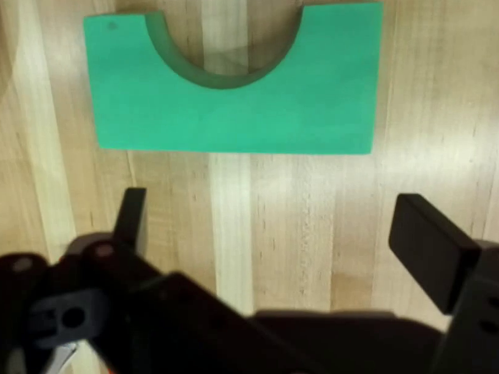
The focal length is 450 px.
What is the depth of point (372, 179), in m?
0.27
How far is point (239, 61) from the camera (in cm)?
26.7
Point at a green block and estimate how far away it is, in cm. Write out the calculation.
Pixel: (295, 108)
Edge pixels: (91, 90), (377, 77)
Apparent size = sqrt((377 - 91)^2 + (90 - 77)^2) = 286 px
Physical size ≈ 15.0 cm
Distance from the camera = focal length * physical size / apparent size = 450 * 15.0 / 286 = 23.6 cm
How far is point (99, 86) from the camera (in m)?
0.25
